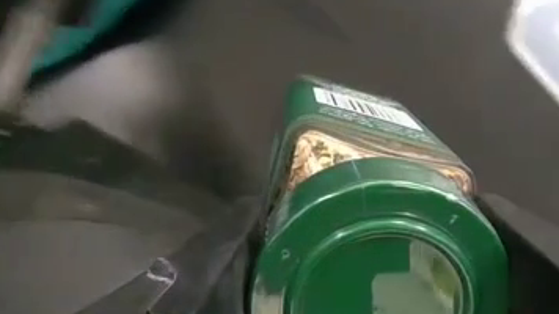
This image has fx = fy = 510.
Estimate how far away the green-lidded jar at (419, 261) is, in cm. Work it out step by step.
Actual span ≈ 4.0 cm
Edge pixels: (267, 236), (506, 276)
Span in the image = √((506 - 267)² + (276 - 236)²) = 242 px
Depth = focal length × actual span / span in the image = 510 × 4.0 / 242 = 8.4 cm
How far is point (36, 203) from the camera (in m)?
0.285
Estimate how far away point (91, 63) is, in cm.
31.0
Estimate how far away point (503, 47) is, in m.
0.301
